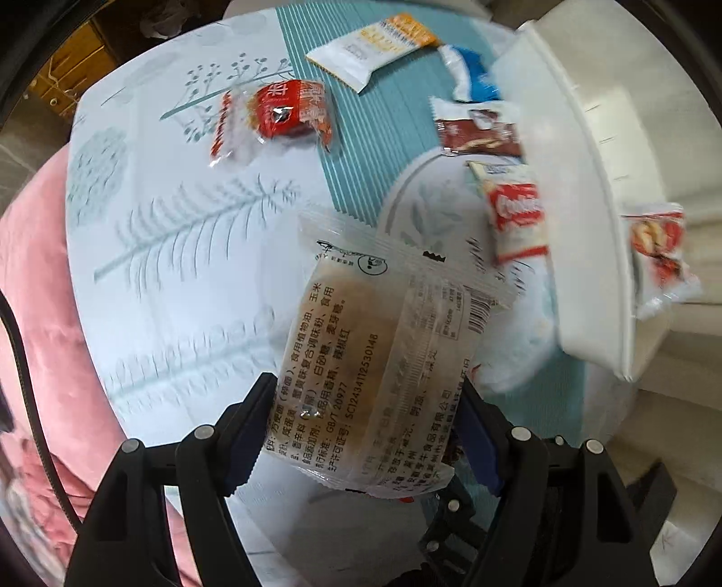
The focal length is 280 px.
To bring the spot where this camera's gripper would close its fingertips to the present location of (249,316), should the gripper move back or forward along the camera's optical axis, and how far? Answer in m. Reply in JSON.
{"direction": "forward", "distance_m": 0.031}

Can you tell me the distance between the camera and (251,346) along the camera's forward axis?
16.3 cm

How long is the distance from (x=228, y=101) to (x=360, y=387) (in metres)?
0.208

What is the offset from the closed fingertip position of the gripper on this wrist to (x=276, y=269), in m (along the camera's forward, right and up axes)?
(0.033, -0.050, 0.057)

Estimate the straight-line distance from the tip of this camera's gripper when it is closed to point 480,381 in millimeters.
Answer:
123

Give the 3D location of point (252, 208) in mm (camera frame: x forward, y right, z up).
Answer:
(157, -66, 61)

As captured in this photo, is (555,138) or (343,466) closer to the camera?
(343,466)

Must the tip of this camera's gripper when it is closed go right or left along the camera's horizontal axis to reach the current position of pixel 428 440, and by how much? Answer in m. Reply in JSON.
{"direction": "right", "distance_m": 0.027}

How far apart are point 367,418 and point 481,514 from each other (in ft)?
0.852

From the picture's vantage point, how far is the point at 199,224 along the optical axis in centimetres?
15.0

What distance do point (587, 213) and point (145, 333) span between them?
1.119 feet

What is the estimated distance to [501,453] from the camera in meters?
0.066

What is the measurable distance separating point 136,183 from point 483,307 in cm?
22.7

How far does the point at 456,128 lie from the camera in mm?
181

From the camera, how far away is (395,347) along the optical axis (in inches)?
3.92

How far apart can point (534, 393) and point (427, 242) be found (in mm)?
181

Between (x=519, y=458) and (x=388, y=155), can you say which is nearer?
(x=519, y=458)

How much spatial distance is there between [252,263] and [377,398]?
0.368 feet

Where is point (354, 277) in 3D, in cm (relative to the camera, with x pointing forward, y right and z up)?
(10.4, -0.2, 1.1)

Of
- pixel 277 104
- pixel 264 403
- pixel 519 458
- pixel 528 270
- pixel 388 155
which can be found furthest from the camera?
pixel 528 270

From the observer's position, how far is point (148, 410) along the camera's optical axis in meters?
0.147

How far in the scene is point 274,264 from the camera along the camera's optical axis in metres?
0.163

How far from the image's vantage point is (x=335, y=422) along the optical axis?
9.6 cm

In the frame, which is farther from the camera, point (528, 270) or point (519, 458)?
point (528, 270)

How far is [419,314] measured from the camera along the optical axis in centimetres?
10.2

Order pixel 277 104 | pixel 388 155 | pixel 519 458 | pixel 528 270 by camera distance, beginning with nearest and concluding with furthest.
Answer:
1. pixel 519 458
2. pixel 277 104
3. pixel 388 155
4. pixel 528 270

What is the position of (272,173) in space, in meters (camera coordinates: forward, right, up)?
(0.158, -0.056, 0.085)
